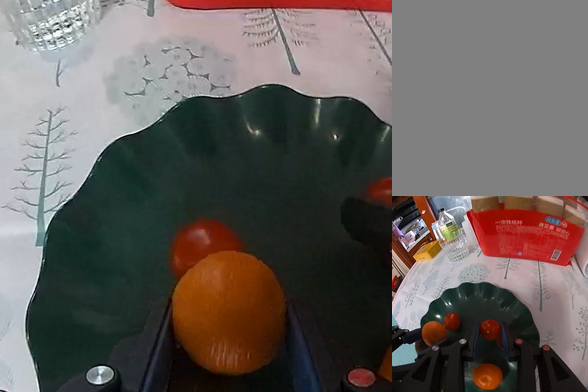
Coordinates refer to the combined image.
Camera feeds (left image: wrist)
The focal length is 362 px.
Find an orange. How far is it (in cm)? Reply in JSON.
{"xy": [229, 312], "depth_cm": 9.5}
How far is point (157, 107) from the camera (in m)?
0.214
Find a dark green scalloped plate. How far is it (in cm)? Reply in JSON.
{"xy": [275, 132], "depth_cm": 18.9}
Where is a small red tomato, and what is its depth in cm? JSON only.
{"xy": [199, 242], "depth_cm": 14.8}
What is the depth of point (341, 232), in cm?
17.8
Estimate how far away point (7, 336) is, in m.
0.157
